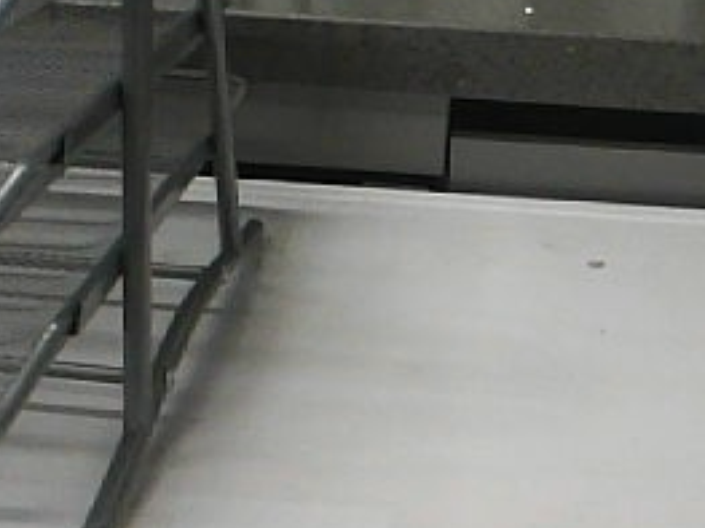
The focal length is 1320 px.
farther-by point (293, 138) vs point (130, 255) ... 283 mm
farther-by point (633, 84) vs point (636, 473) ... 221 mm
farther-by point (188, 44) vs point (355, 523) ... 97 mm
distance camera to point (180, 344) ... 540 mm
